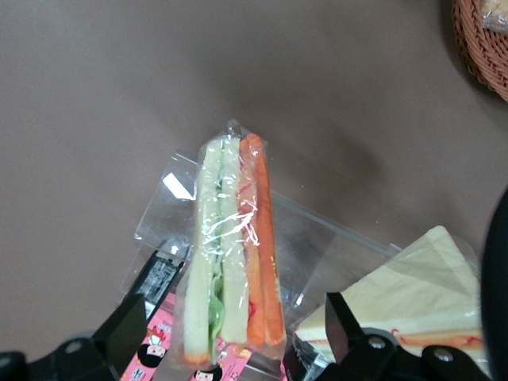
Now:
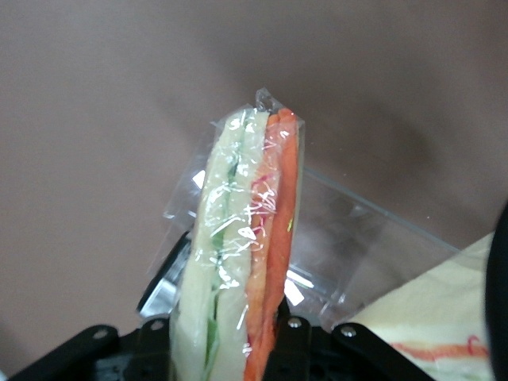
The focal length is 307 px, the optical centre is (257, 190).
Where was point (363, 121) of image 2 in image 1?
[316, 138]
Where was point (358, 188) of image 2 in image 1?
[314, 199]
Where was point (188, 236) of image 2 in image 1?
[158, 255]
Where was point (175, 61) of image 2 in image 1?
[141, 85]
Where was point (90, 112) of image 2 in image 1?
[56, 133]
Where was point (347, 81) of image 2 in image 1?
[301, 103]
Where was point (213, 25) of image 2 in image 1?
[176, 51]
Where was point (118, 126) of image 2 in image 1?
[86, 147]
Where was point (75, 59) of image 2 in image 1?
[39, 83]
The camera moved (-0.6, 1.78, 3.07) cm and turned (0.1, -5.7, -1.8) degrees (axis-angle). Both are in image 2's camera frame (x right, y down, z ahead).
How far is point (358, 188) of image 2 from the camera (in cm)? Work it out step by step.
Match in image 1: (314, 199)
Lens distortion: small
Corrected for the turn = (314, 199) rotated by (-0.1, 5.7, 1.8) degrees = (346, 202)
Disparity in y = 202 - 188 = 14 px
Pixels from centre = 202 - 190 = 12 px
Depth = (focal length * move down - pixels from centre * move ahead) / disparity = (307 * 1.78 - 12 * 3.07) / 14 = (546.46 - 36.84) / 14 = 509.62 / 14 = 36.4 cm
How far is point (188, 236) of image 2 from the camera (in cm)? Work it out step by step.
Match in image 1: (158, 255)
Lens distortion: small
Corrected for the turn = (158, 255) rotated by (-0.1, 5.7, 1.8) degrees = (189, 251)
Disparity in y = 251 - 236 = 15 px
Pixels from centre = 251 - 190 = 61 px
Depth = (focal length * move down - pixels from centre * move ahead) / disparity = (307 * 1.78 - 61 * 3.07) / 15 = (546.46 - 187.27) / 15 = 359.19 / 15 = 23.9 cm
